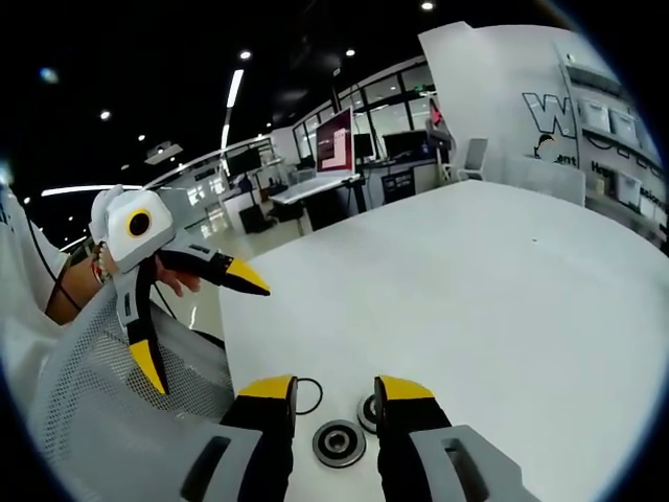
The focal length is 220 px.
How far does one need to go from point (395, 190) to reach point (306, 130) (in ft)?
11.033

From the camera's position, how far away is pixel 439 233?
1.507 feet

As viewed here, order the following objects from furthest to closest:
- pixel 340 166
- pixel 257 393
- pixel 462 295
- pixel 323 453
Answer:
pixel 340 166 > pixel 462 295 > pixel 323 453 > pixel 257 393

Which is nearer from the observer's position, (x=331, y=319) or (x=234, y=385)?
(x=234, y=385)

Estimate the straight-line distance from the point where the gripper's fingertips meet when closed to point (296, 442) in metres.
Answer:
0.110

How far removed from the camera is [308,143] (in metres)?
4.304

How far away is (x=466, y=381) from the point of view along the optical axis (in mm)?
169

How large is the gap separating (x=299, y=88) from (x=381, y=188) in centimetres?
280.7

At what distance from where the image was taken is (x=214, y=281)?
20.5 cm

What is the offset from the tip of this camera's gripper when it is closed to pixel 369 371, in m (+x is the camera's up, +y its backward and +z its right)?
(-0.048, -0.087, 0.031)

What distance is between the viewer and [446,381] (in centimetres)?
17.8

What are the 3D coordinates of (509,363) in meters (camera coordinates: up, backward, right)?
(-0.102, -0.165, 0.183)

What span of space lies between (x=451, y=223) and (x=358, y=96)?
397.0 cm

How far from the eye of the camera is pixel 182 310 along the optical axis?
6.042 ft

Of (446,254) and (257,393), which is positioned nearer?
(257,393)

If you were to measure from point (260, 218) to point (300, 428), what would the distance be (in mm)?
3569

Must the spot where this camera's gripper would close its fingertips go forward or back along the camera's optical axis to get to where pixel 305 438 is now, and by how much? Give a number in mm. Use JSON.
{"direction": "forward", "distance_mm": 31}

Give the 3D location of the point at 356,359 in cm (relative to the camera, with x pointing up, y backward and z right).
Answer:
(-10.2, -23.1, 2.3)

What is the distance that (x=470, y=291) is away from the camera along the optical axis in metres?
0.277

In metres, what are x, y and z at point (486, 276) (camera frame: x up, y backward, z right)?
(-0.014, -0.294, 0.239)

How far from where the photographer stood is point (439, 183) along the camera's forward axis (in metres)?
2.115

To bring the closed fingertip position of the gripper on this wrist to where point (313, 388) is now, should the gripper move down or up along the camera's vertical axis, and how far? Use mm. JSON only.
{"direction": "down", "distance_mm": 65}

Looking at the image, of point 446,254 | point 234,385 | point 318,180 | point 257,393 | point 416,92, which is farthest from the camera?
point 416,92

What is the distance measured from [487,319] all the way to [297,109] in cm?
491.8

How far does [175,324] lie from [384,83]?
4.038 metres

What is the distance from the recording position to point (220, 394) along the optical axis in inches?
8.25
